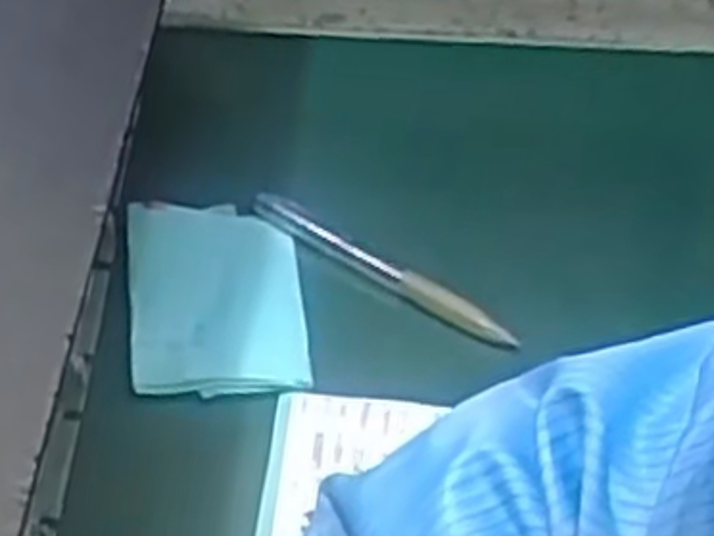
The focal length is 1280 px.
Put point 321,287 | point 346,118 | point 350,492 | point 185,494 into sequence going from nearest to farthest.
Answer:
point 350,492, point 185,494, point 321,287, point 346,118

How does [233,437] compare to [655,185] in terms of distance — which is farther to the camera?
[655,185]

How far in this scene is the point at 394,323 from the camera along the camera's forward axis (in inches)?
22.09

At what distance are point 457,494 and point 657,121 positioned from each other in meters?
0.299

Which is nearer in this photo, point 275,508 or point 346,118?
point 275,508

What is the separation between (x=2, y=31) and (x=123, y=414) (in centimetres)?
15.4

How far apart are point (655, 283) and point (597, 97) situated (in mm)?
109

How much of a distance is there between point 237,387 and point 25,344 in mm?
151

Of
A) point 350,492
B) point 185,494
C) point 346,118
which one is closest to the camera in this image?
point 350,492

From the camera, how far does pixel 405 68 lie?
0.660 meters

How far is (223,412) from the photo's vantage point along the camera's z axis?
52.3 centimetres

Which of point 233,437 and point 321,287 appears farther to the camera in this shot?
point 321,287

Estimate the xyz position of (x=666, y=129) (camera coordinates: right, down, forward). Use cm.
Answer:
(14.9, -6.6, 63.6)

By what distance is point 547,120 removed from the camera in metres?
0.637

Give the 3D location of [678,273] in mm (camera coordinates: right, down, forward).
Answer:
(143, 3, 581)

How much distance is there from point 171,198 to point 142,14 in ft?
0.407

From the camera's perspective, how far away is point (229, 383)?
52.9 cm

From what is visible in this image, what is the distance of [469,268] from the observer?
0.579 metres

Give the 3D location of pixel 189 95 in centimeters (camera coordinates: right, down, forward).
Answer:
(-8.5, -8.6, 65.6)

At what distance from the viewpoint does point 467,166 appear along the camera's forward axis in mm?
622

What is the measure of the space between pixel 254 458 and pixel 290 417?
0.076ft

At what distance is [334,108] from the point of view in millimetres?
643

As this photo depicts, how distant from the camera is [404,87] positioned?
65.4cm
